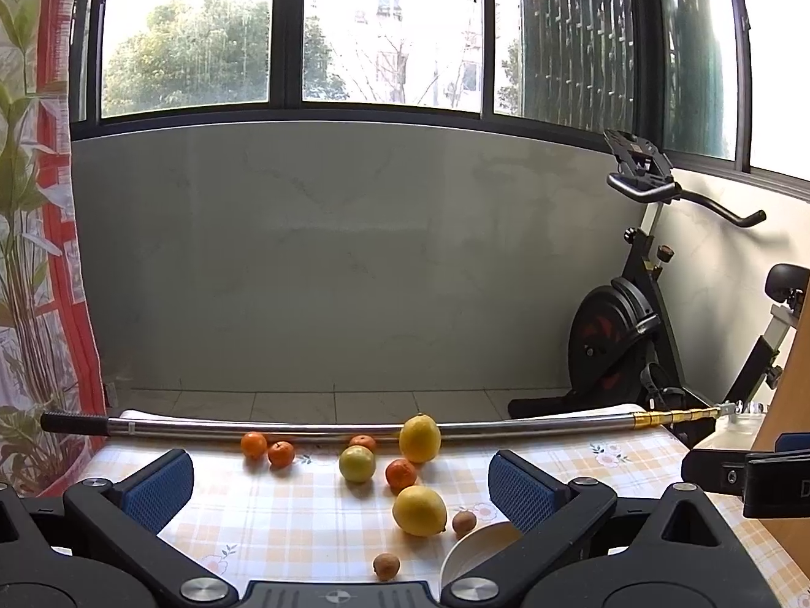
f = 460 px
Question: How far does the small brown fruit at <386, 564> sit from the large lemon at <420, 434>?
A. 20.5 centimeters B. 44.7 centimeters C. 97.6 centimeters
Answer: A.

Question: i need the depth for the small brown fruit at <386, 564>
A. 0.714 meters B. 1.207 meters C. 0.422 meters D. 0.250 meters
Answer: C.

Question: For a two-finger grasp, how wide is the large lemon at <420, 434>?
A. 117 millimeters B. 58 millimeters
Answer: B.

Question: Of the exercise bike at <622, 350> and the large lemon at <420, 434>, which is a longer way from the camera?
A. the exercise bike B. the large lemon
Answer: A.

